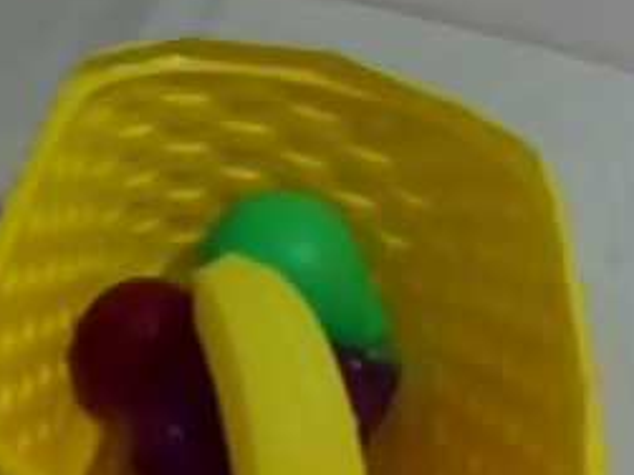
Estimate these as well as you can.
camera-to-banana at x=286, y=405 distance ... 27.3cm.
camera-to-point x=132, y=99 distance ... 35.6cm.
camera-to-yellow basket at x=521, y=342 distance ... 31.7cm.
